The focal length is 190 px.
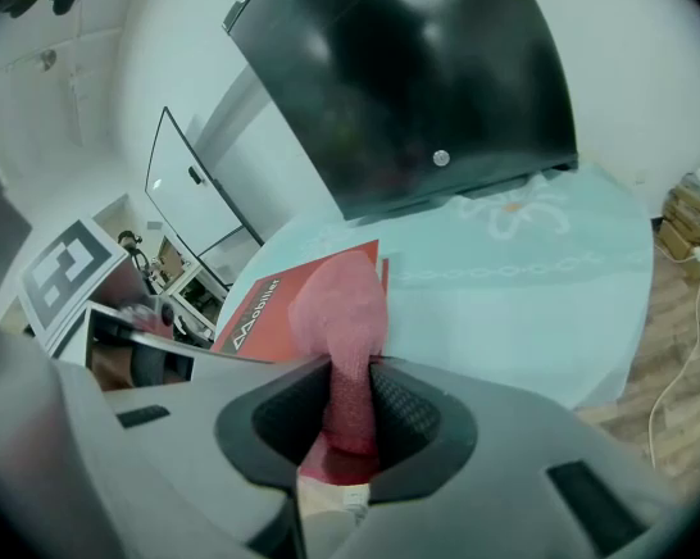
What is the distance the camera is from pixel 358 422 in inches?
3.66

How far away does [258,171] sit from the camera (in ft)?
3.47

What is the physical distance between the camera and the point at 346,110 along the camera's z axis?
8.38 inches

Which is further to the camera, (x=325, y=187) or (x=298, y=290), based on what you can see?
(x=325, y=187)

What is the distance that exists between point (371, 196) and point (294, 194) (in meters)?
0.97

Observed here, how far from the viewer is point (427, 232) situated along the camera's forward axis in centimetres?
25.1

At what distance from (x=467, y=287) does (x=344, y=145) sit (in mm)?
259

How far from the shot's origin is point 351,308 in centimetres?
11.9

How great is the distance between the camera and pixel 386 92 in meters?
0.18

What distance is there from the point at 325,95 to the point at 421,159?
0.550ft

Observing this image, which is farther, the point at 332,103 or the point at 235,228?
the point at 235,228

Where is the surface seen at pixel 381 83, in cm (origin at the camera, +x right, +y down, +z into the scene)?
(4.0, -24.4, 17.2)

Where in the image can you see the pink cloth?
[340,308]

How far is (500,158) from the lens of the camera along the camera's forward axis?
0.605ft

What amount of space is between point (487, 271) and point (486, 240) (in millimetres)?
45

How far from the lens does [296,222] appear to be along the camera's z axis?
70.1 cm

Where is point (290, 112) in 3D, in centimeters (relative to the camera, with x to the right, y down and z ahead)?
(-9.7, -26.6, 23.7)

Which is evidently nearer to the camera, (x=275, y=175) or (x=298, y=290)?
(x=298, y=290)
